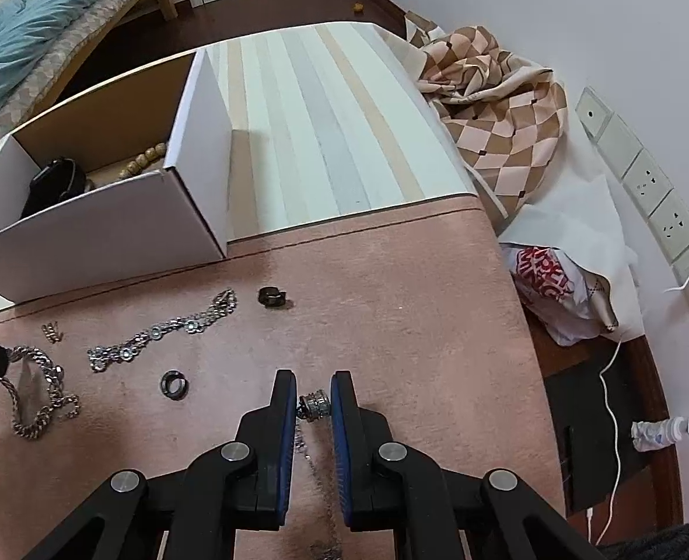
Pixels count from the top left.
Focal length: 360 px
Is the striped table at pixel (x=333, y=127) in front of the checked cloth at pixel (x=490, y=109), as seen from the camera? yes
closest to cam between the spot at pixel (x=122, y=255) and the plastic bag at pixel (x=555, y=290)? the spot at pixel (x=122, y=255)
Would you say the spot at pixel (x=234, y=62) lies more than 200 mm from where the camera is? yes
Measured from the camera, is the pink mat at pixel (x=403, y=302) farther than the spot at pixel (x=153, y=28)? no
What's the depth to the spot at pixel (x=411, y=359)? around 15.7 cm
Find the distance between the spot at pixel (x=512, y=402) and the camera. around 14.5 cm
